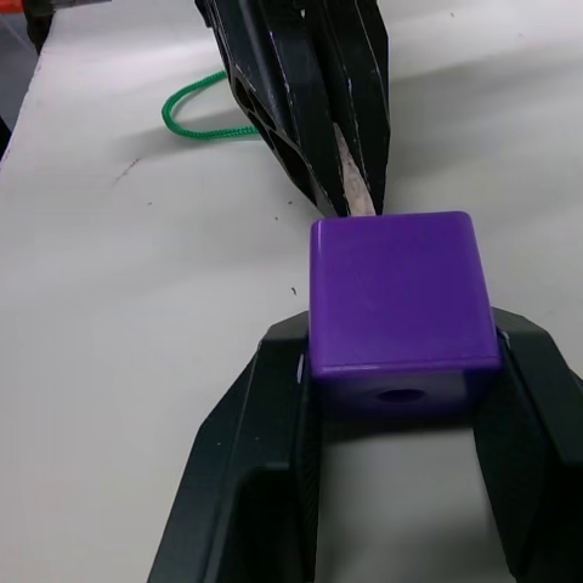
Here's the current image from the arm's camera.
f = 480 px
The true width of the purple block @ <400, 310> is 1.1 in.
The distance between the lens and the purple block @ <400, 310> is 2.9 in.
